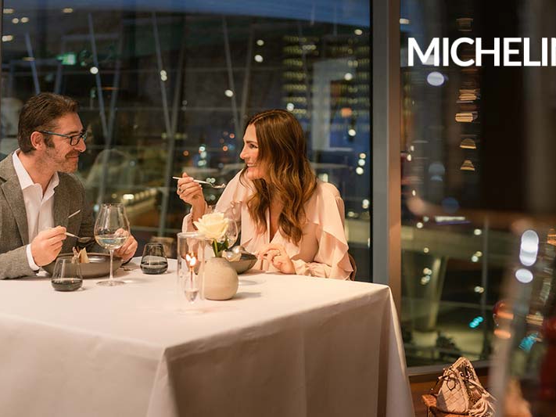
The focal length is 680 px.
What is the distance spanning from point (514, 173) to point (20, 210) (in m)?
2.23

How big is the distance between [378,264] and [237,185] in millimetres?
1059

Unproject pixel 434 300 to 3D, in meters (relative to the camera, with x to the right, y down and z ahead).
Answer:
(0.96, 0.57, 4.22)

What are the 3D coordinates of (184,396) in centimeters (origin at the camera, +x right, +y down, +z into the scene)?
(-18, 36, 131)

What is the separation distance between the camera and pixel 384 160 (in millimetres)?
3473

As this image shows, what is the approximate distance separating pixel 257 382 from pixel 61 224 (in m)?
1.23

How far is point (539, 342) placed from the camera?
307mm

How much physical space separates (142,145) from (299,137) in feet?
6.99

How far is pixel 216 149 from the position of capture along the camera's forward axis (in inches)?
174

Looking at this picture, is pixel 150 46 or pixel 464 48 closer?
pixel 464 48

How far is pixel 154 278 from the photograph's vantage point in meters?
2.12

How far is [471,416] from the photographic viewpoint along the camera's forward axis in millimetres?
2461

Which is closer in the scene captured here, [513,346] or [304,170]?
[513,346]

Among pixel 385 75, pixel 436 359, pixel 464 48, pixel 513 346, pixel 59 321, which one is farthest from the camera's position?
pixel 436 359

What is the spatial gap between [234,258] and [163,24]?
104 inches

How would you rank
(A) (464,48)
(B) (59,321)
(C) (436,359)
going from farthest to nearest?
1. (C) (436,359)
2. (B) (59,321)
3. (A) (464,48)

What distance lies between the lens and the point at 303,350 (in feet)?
5.45

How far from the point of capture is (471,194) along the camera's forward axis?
0.26 metres

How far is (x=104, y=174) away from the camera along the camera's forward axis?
4625 mm

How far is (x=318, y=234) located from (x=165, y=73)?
2.23m

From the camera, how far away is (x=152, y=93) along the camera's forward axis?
14.5ft

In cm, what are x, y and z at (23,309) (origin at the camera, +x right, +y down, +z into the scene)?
(-60, 24, 157)

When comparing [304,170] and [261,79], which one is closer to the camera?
[304,170]
